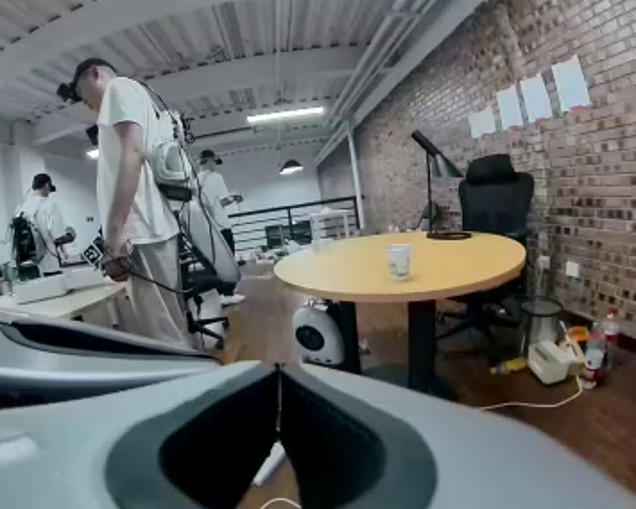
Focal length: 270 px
(1) What depth does the camera see the cup seen at <398, 258> at?
(a) 0.75 m
(b) 1.15 m
Solution: a
(2) What's the z-distance of the point at <438, 190> from the camera?
(a) 2.98 m
(b) 6.12 m
Solution: a
(3) Any idea how far the point at <459, 208> is from the cup seen at <398, 258>?
(a) 2.31 m
(b) 4.39 m
Solution: a
(4) The point at <524, 198> or the point at <235, 6>: which one is nearer the camera?
(a) the point at <524, 198>
(b) the point at <235, 6>
Solution: a
(5) Let me know the depth of the point at <76, 42>.
(a) 3.37 m
(b) 1.29 m
(c) 2.08 m
Solution: b
(6) Depth estimate for the point at <459, 208>, please.
(a) 2.64 m
(b) 1.52 m
(c) 4.58 m
(d) 0.88 m
Solution: a
